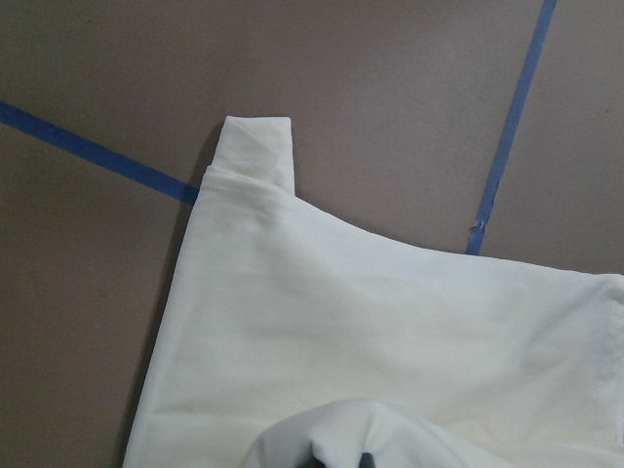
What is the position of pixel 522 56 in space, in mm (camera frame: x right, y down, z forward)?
(149, -128, 321)

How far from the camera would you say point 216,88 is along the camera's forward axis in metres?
0.262

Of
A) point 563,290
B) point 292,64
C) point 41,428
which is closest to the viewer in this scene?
point 41,428

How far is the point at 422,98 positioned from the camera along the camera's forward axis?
297 mm

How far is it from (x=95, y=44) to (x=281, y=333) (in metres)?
0.189

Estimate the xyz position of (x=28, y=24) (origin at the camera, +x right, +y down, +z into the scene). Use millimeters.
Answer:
(-150, -112, 237)

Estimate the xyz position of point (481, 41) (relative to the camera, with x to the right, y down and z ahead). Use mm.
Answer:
(116, -135, 312)

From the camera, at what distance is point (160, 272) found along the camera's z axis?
245 mm

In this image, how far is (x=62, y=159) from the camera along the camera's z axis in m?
0.237

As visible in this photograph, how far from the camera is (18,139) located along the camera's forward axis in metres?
0.232

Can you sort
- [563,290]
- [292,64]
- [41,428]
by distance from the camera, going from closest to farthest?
[41,428]
[292,64]
[563,290]

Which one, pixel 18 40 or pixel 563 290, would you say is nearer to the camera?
pixel 18 40

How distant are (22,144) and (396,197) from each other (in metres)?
0.210

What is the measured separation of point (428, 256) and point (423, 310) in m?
0.034

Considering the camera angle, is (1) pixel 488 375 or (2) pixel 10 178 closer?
(2) pixel 10 178

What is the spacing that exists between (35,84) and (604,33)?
389 millimetres

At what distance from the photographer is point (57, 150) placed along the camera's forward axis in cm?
23.7

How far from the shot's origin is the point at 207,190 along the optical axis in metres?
0.254

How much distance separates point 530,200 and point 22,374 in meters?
0.322

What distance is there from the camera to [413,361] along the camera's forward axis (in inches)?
10.90

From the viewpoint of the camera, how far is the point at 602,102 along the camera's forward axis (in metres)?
0.337

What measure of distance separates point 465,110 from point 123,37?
0.216 meters

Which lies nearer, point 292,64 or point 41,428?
point 41,428
